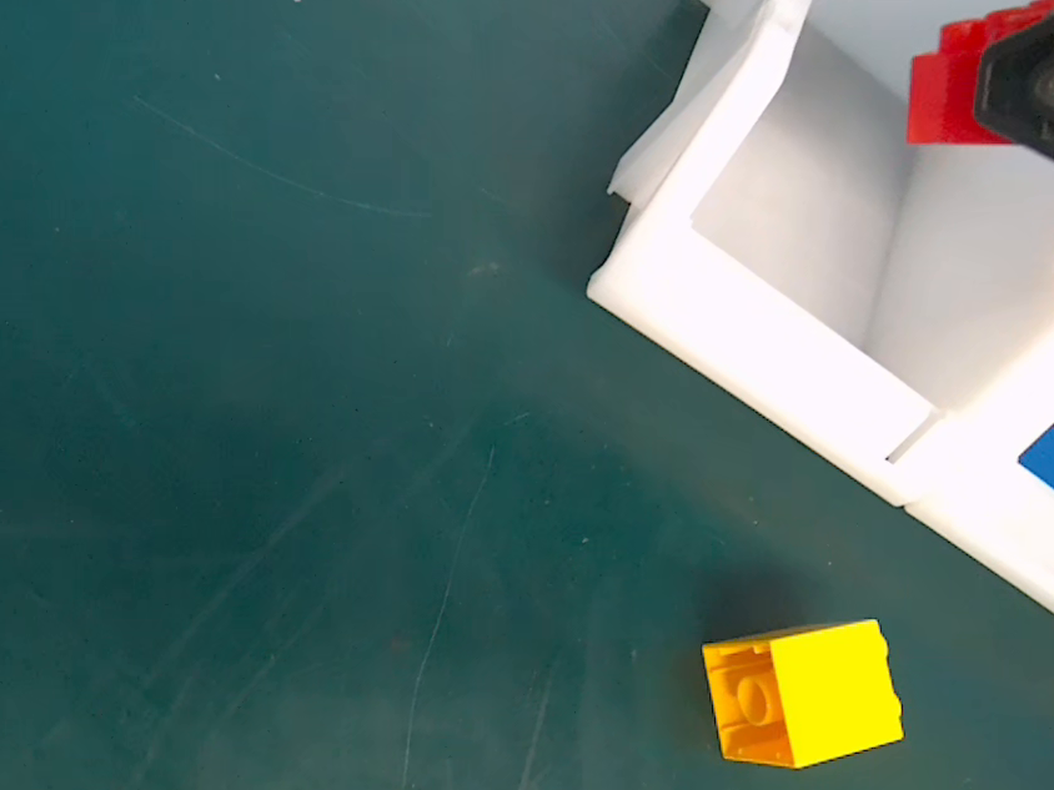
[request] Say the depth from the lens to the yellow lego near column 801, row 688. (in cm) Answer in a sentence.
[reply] The yellow lego near column 801, row 688 lies at roughly 22.5 centimetres from the camera.
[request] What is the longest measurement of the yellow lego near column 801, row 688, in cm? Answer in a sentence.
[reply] The real-world length of the yellow lego near column 801, row 688 comes to approximately 4.9 centimetres.
